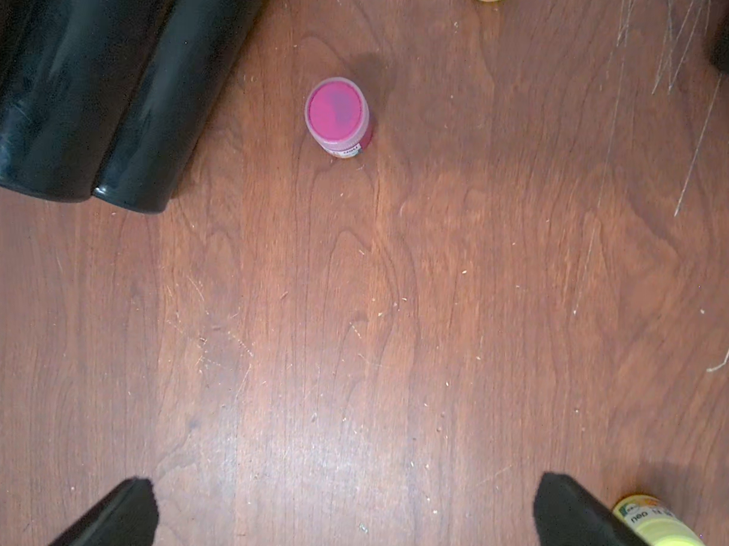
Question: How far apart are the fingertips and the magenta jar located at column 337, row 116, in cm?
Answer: 17.3 centimetres

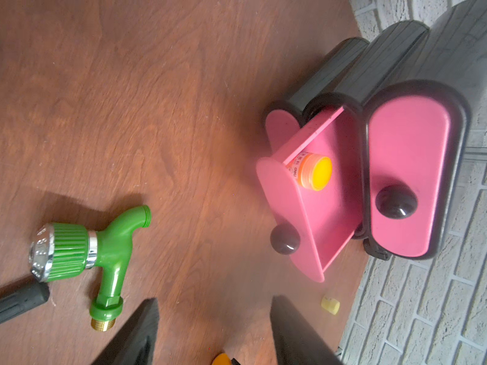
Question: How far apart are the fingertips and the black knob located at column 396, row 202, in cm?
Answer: 19.8 centimetres

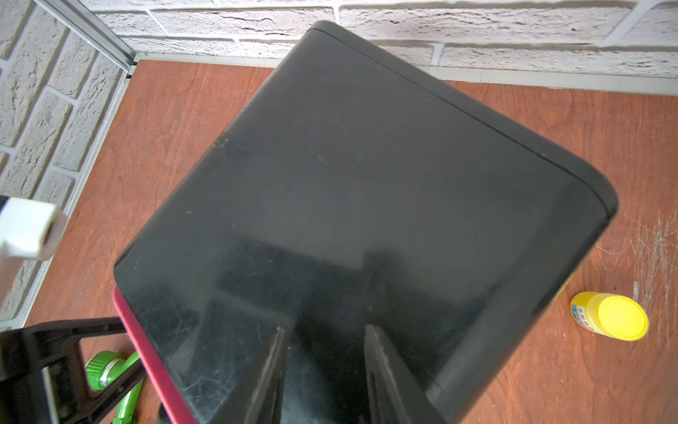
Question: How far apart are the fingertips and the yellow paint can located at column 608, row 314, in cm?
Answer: 25.8 centimetres

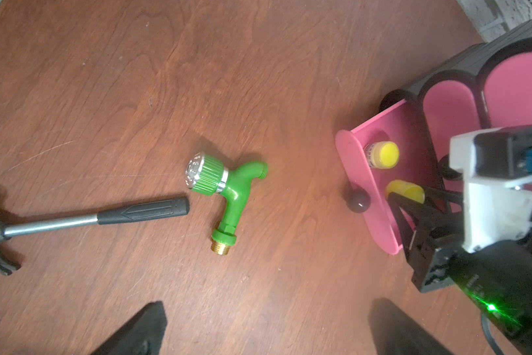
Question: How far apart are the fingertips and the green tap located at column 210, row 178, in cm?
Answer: 14.4 centimetres

